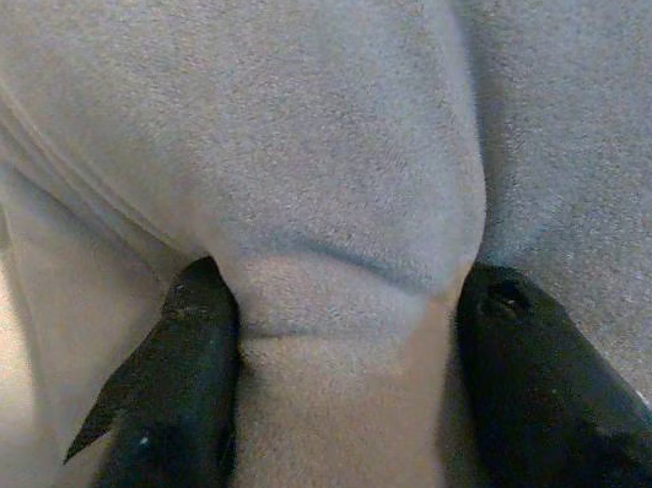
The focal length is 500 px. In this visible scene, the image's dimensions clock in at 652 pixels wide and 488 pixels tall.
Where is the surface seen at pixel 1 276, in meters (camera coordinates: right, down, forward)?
(-0.073, 0.007, 0.109)

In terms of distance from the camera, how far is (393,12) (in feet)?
0.22

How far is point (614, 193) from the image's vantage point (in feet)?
0.27

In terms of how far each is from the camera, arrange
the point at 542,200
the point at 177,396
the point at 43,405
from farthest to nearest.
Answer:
the point at 43,405
the point at 542,200
the point at 177,396

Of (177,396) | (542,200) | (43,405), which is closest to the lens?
(177,396)

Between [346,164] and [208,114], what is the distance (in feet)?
0.07

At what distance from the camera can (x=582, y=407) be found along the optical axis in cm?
6.0

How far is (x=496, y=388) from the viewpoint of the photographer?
0.07 metres

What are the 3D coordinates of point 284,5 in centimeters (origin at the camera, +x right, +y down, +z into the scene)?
(-0.5, -3.0, 6.3)

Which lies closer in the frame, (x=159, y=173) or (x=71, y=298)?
(x=159, y=173)

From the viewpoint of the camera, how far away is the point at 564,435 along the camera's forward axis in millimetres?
61

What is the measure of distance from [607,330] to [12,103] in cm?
10.6

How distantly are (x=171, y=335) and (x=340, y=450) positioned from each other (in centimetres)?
2.8

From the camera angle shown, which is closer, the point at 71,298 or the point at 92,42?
the point at 92,42

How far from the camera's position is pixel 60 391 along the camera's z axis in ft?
0.34

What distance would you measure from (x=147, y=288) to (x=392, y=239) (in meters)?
0.05

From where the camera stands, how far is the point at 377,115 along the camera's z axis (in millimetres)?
69

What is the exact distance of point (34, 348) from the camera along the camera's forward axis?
106mm

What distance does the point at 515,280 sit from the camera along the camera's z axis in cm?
8.1

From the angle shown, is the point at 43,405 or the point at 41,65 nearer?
the point at 41,65

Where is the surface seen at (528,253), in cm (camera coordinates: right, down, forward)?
(3.5, 0.2, 8.7)

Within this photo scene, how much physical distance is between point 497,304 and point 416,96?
0.03m
